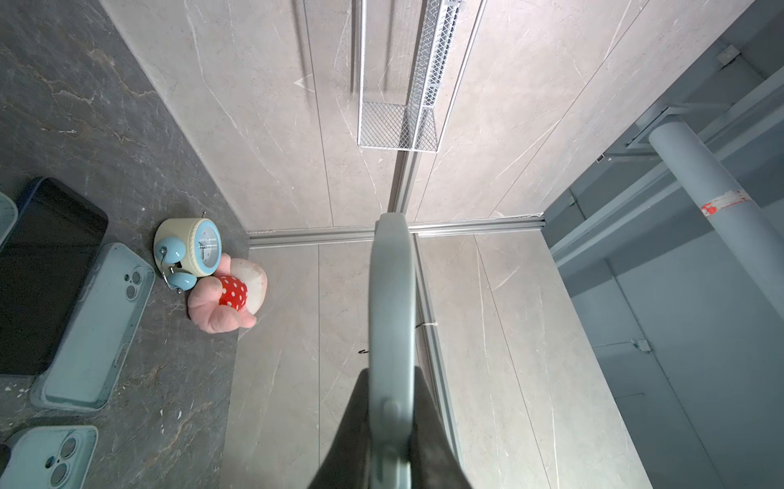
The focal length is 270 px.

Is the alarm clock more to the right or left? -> left
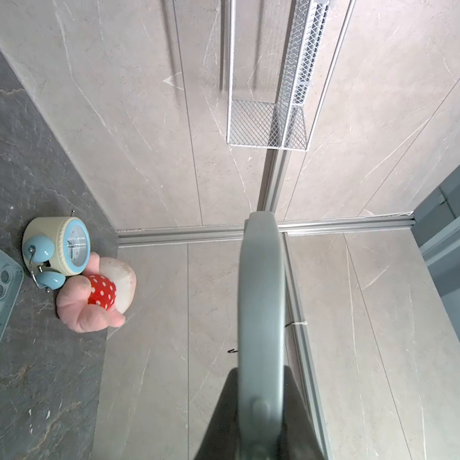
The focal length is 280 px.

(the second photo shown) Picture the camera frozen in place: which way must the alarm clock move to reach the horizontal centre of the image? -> right
